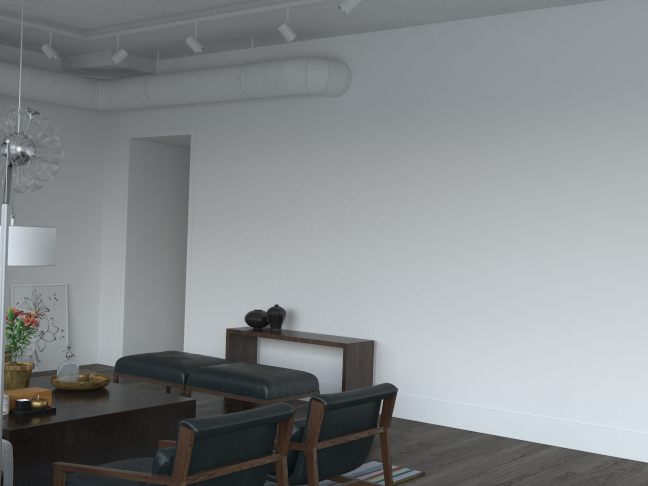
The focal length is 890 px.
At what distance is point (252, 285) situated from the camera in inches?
329

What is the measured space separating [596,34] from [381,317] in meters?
2.82

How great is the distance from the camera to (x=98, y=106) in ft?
30.1

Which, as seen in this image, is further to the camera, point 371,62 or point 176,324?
point 176,324

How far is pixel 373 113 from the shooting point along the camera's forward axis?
7.51m

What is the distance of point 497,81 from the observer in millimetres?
6771

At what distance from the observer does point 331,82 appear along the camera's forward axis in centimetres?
754

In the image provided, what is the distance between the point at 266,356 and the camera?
27.0 feet

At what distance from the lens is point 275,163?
8197mm

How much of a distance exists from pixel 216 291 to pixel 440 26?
334 centimetres

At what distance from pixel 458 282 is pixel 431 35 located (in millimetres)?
2010

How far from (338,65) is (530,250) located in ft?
7.71

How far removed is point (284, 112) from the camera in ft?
26.7

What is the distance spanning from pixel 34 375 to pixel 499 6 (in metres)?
5.65

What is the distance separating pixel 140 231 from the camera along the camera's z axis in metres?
9.67

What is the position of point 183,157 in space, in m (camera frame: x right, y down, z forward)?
(-1.58, -0.97, 10.11)

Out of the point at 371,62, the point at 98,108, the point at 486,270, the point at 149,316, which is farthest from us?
the point at 149,316

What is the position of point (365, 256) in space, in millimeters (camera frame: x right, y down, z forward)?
(354, 115, 7534)

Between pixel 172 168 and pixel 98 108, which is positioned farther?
pixel 172 168

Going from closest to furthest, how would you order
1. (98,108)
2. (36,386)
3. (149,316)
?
(36,386) < (98,108) < (149,316)

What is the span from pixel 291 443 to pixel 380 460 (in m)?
1.65

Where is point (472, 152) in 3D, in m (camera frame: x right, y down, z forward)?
(1.16, -0.71, 6.90)

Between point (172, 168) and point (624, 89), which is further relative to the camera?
point (172, 168)
